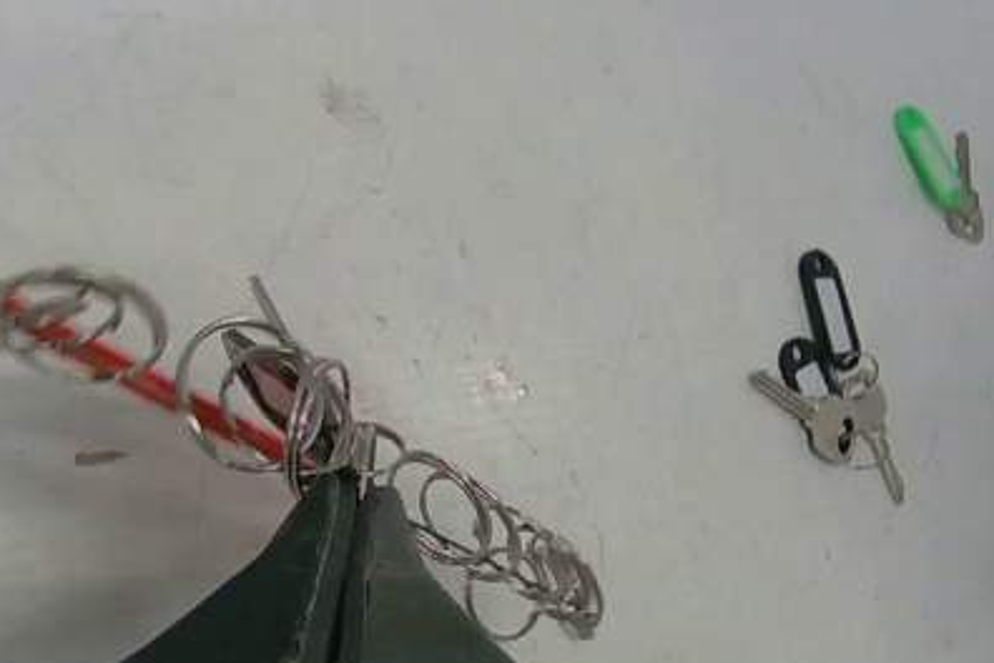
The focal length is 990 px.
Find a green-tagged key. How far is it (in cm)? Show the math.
Pixel: (945, 177)
Edge pixels: (919, 109), (979, 239)
Size in pixels = sqrt((979 - 919)^2 + (239 - 109)^2) = 143 px
Physical size: about 6.4 cm
Depth = focal length * physical size / size in pixels = 990 * 6.4 / 143 = 44.3 cm
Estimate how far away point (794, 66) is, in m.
0.399
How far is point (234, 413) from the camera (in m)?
0.262
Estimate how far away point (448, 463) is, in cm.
29.3
